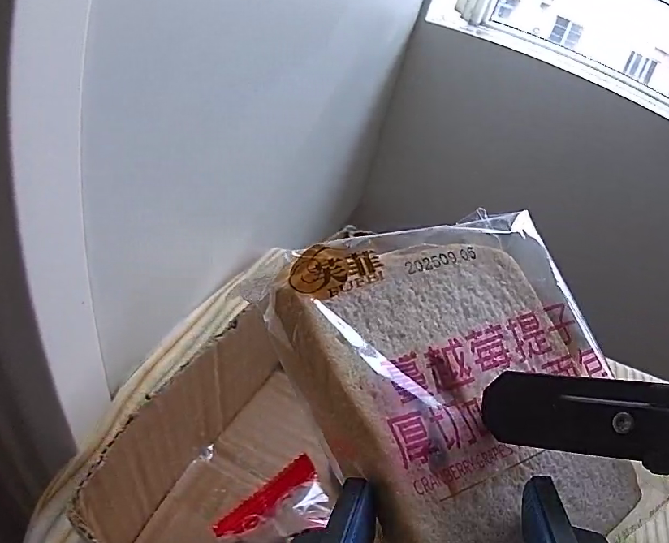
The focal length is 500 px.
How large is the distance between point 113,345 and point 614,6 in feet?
4.898

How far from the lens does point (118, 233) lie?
0.216m

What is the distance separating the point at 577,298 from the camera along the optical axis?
76.1cm

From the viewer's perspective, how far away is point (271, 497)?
0.189 meters

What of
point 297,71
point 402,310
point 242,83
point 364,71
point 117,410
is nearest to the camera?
point 402,310

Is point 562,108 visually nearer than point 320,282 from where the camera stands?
No

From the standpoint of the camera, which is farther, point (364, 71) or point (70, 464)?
point (364, 71)

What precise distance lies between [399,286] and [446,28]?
2.097 ft

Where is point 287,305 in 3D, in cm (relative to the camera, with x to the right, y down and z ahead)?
(-1.3, 0.9, 13.5)

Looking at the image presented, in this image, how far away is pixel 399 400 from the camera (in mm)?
117

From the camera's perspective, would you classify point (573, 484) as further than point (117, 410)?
No

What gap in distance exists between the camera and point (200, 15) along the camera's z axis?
0.691ft

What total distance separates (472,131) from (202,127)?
0.535 m

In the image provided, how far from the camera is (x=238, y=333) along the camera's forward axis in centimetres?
23.5

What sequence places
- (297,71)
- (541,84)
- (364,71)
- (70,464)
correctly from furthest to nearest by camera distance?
1. (541,84)
2. (364,71)
3. (297,71)
4. (70,464)

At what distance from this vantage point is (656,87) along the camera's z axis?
118.3 cm

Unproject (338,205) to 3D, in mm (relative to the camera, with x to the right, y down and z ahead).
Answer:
(3, -86, 656)

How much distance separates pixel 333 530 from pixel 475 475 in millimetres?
40

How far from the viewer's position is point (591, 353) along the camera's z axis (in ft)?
0.427

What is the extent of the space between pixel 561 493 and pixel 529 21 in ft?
4.815

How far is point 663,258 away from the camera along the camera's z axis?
67.9cm

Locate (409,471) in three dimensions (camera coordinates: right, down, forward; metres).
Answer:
(0.016, 0.046, 0.107)

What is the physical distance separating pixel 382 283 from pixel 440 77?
63.3cm
